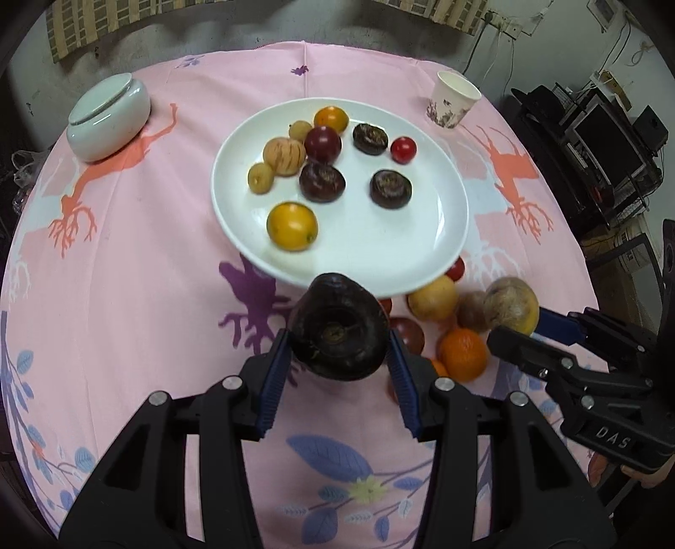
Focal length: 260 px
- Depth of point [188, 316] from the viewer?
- approx. 18.4 centimeters
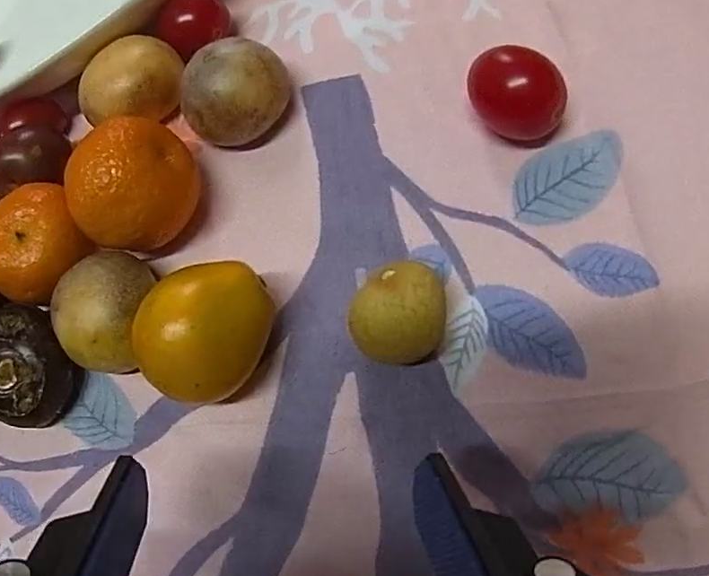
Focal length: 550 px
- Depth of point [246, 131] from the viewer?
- approx. 18.3 centimeters
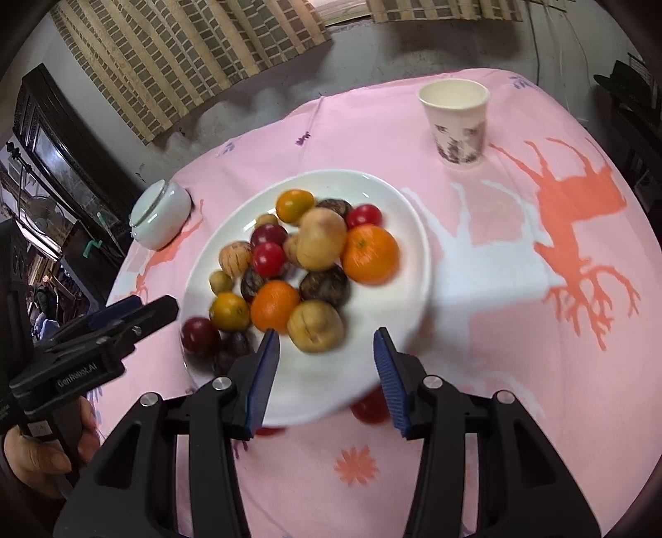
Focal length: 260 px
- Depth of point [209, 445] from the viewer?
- approx. 4.9 centimeters
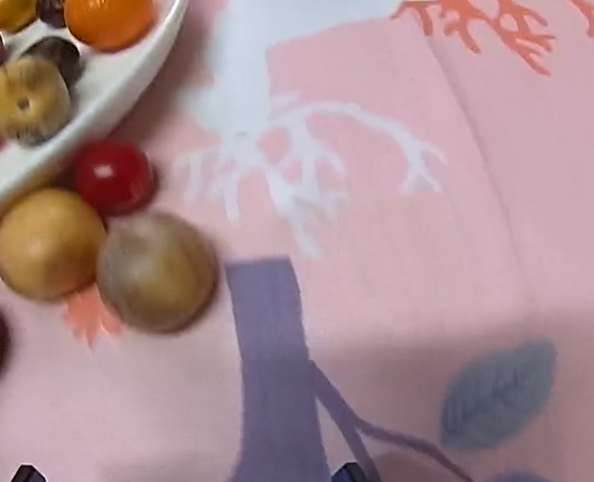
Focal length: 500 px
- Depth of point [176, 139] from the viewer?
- approx. 21.1 centimeters
